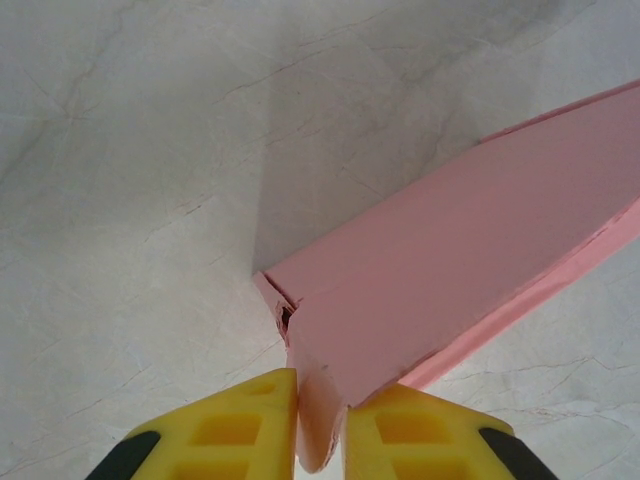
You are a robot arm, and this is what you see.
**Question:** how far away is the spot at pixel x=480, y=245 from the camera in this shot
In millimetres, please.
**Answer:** 92 millimetres

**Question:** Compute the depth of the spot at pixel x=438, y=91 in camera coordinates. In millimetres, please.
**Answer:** 222 millimetres

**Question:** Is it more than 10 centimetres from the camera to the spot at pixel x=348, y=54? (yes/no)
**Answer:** yes

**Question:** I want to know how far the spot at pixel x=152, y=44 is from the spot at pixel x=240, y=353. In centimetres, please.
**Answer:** 16 centimetres

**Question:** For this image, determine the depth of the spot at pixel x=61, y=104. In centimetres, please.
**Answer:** 18 centimetres

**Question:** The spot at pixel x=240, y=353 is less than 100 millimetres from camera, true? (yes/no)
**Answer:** no

